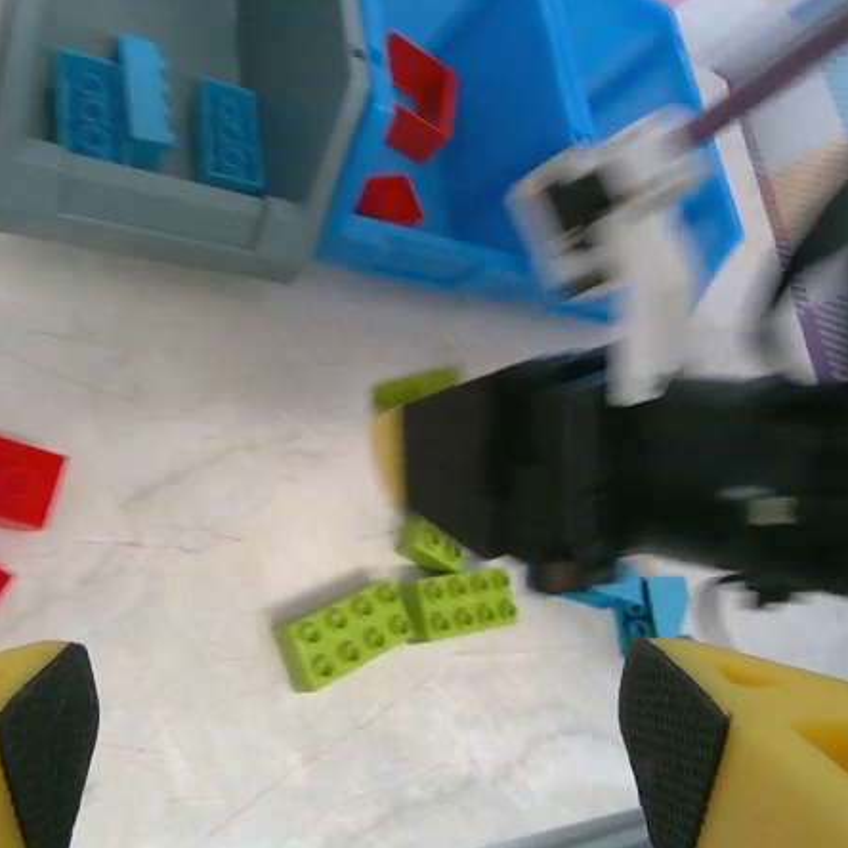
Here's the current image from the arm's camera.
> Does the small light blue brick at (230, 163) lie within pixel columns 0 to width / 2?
yes
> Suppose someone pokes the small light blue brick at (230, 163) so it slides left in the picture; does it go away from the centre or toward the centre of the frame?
away from the centre
